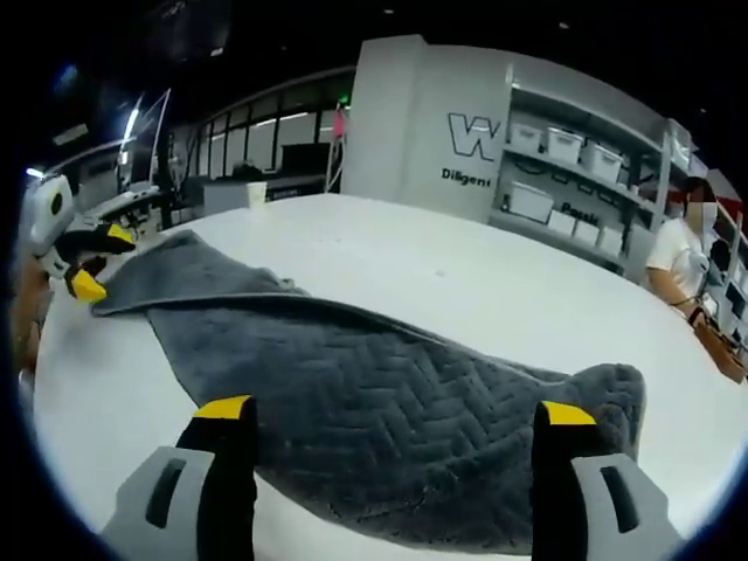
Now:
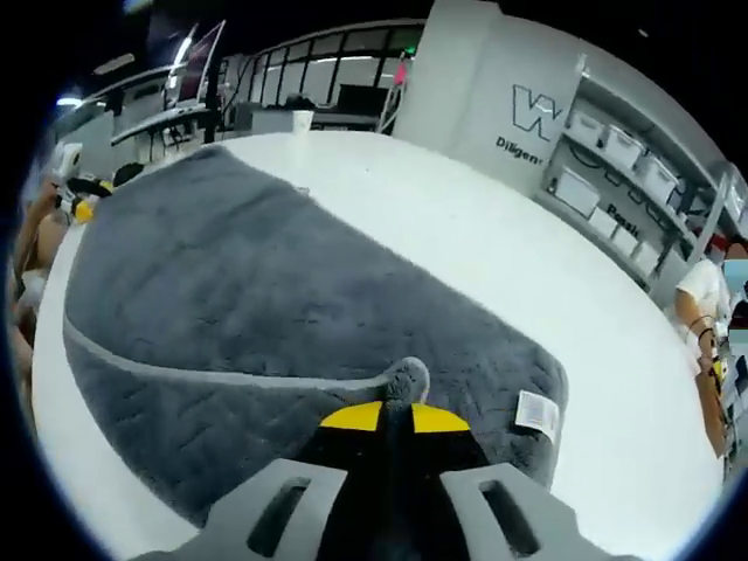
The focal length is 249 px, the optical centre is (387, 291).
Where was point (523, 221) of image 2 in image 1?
[498, 255]
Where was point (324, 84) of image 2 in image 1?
[267, 148]
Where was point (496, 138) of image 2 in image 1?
[440, 171]
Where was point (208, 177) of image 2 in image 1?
[179, 274]
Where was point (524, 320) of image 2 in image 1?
[540, 363]
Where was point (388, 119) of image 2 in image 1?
[334, 175]
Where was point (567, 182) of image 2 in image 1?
[519, 196]
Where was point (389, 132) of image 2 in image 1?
[338, 188]
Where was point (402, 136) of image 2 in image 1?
[352, 190]
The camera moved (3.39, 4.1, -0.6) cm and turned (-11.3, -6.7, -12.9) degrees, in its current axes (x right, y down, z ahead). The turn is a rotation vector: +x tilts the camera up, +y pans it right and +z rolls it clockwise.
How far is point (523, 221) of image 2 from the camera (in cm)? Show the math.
Match in image 1: (498, 255)
Lens distortion: too large to triangulate
Depth ≈ 47.8 cm
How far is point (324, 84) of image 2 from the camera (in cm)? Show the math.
Match in image 1: (267, 148)
Lens distortion: too large to triangulate
Depth ≈ 313.3 cm
